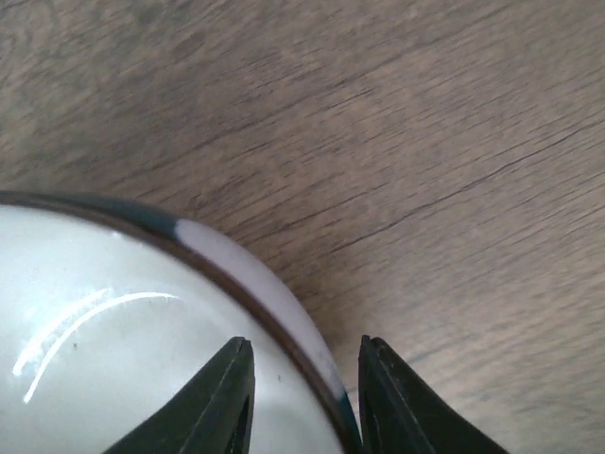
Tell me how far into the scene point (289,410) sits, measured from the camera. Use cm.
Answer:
About 10.2 centimetres.
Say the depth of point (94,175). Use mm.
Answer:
It's about 113 millimetres away.
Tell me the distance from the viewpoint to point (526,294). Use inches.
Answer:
I'd say 4.4 inches.
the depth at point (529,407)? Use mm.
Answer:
Somewhere near 114 millimetres.
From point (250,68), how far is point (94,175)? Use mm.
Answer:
My estimate is 58 millimetres.
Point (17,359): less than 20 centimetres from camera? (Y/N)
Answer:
Y
